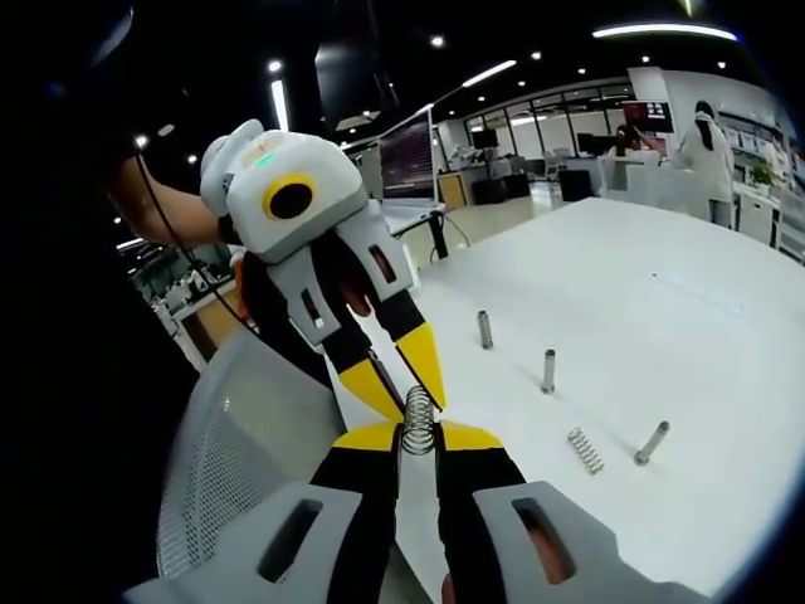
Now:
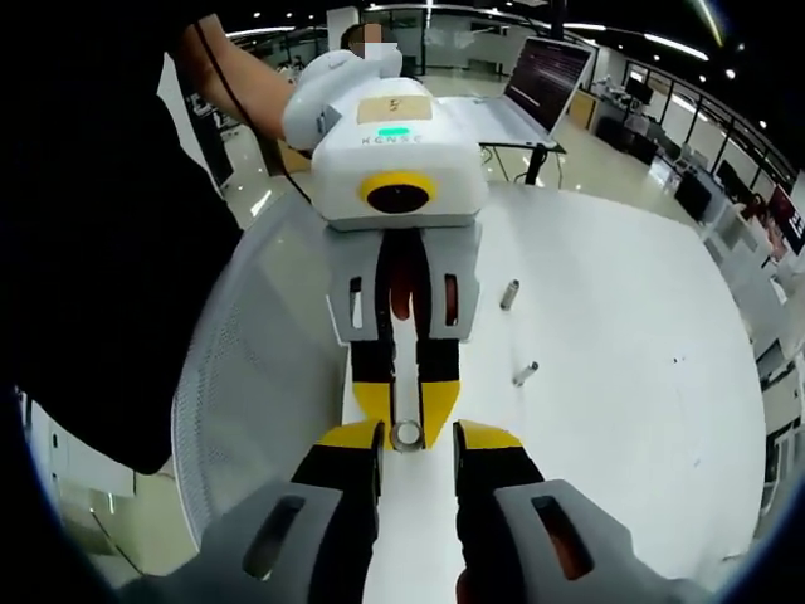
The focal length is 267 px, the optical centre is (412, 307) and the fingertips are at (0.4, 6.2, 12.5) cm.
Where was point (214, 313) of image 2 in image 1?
[187, 452]
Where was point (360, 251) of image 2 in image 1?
[298, 268]
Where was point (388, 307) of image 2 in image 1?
[344, 307]
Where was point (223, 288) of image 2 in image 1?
[191, 425]
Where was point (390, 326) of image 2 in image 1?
[354, 322]
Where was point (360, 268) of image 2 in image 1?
[304, 282]
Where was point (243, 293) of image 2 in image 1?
[215, 431]
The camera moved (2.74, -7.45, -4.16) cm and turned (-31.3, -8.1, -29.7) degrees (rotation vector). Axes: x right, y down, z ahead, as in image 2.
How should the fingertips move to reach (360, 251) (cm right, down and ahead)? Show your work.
In image 1: (298, 268)
Lens distortion: small
Without the rotation = (298, 268) rotated by (31.3, 8.1, 29.7) degrees = (397, 35)
Parallax in y = 35 - 251 = -216 px
Pixels from centre = 35 - 307 = -272 px
Depth = (focal length * move down - pixels from centre * move ahead) / parallax = (267 * (-7.45) - (-272) * (-4.16)) / (-216) = (-1989.15 - 1131.52) / (-216) = -3120.67 / (-216) = 14.4 cm
Right of the camera ~ -2.9 cm
Down from the camera ~ -3.2 cm
From the fingertips = (right, down, depth) - fingertips = (-2.9, -3.2, 14.4) - (0.4, 6.2, 12.5) = (-3.3, -9.4, 1.9) cm
Would the fingertips close on that exact spot? no
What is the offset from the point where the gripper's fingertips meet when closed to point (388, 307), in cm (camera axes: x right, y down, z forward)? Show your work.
In image 1: (344, 307)
Lens distortion: small
Without the rotation = (344, 307) rotated by (31.3, 8.1, 29.7) degrees = (426, 121)
Parallax in y = 121 - 307 = -186 px
Pixels from centre = 121 - 307 = -186 px
Depth = (focal length * move down - pixels from centre * move ahead) / parallax = (267 * (-7.45) - (-186) * (-4.16)) / (-186) = (-1989.15 - 773.76) / (-186) = -2762.91 / (-186) = 14.9 cm
Right of the camera = (x - centre x) * depth / focal length = (388 - 412) * 14.9 / 267 = -1.3 cm
Down from the camera = (y - centre y) * depth / focal length = (307 - 307) * 14.9 / 267 = 0.0 cm
From the fingertips = (right, down, depth) - fingertips = (-1.3, 0.0, 14.9) - (0.4, 6.2, 12.5) = (-1.7, -6.2, 2.4) cm
Would the fingertips close on that exact spot? no
